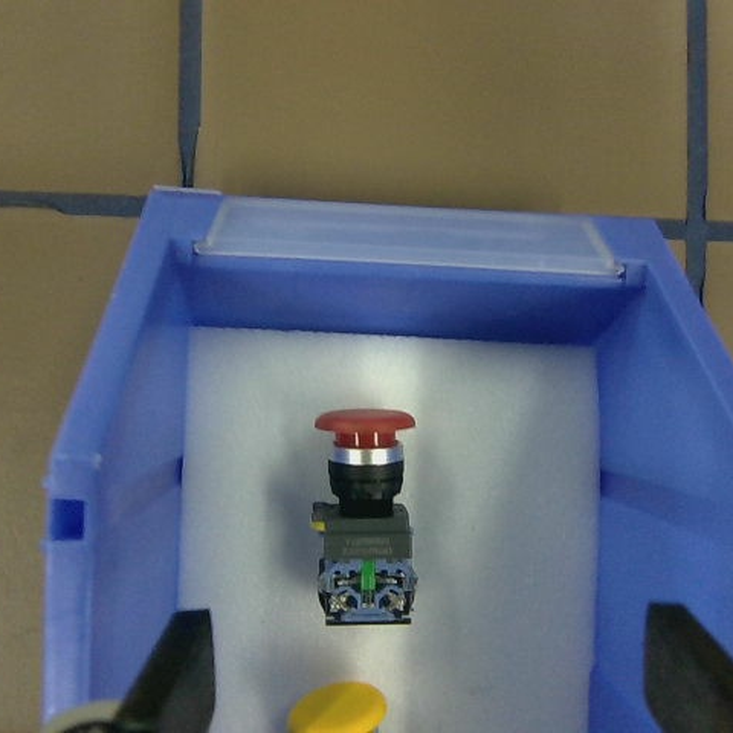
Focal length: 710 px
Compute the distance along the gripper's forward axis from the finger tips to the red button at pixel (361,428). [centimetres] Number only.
10.4
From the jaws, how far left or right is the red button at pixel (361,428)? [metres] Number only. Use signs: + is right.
-0.016
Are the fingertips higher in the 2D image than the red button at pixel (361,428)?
no
